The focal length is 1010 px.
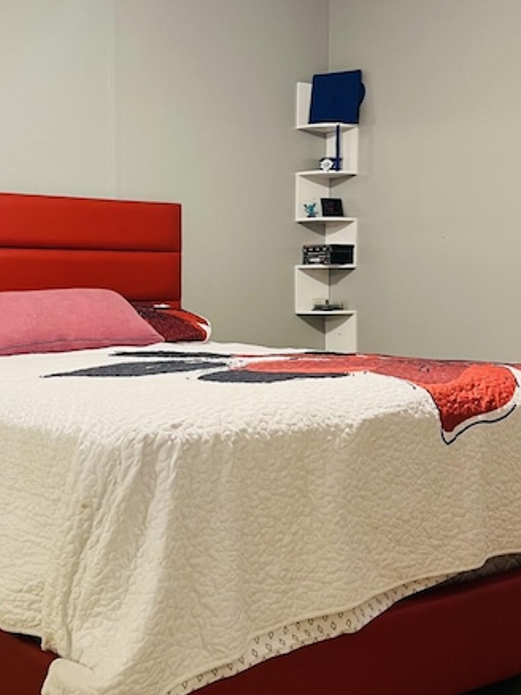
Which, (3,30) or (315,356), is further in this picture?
(3,30)

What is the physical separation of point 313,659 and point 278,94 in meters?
3.34

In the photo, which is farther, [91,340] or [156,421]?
[91,340]

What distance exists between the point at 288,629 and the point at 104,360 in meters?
1.17

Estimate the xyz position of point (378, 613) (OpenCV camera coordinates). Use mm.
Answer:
(216, 489, 1906)

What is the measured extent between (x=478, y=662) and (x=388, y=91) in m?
3.03

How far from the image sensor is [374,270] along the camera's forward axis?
469 centimetres

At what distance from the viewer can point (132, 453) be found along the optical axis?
158 cm

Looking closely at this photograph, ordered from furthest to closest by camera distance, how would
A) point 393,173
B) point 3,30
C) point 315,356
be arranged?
point 393,173 > point 3,30 > point 315,356

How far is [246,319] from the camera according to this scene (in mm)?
4604

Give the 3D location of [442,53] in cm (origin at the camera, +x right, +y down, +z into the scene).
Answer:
(77, -126, 432)

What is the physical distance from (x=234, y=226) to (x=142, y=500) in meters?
3.06

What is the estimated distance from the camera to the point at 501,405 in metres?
2.20

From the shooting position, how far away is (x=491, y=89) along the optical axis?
4.12 m

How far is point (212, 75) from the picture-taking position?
173 inches

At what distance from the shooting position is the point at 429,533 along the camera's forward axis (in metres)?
1.99

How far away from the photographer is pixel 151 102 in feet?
13.8

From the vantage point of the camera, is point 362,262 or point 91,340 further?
point 362,262

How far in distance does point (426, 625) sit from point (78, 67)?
278 centimetres

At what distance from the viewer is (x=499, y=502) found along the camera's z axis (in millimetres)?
2162

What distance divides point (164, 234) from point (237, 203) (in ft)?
1.73

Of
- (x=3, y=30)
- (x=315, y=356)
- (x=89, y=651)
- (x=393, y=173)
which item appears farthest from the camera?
(x=393, y=173)

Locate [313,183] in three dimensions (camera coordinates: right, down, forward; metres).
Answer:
(0.25, -0.79, 4.82)
